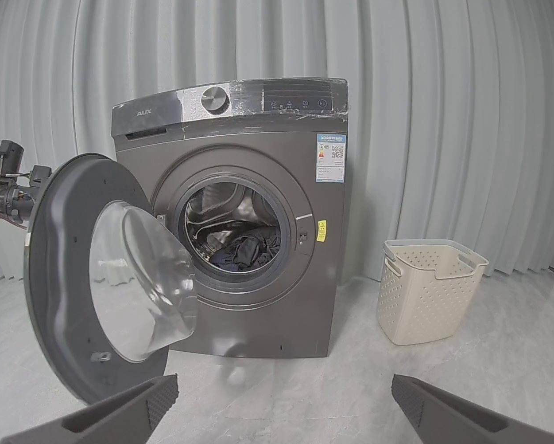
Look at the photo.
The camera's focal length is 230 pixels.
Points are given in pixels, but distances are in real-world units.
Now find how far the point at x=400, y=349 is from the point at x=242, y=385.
61cm.

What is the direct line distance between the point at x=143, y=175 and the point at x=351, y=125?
86cm.

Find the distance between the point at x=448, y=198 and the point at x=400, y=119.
50cm.

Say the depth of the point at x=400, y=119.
98cm.

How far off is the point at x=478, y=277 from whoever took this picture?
67cm.

